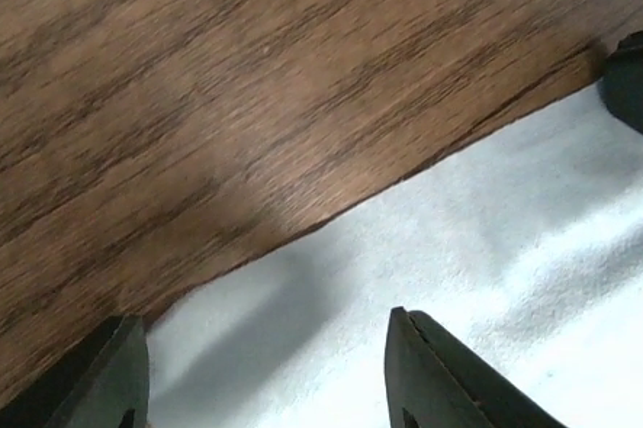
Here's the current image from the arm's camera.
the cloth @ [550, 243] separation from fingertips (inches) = 2.8
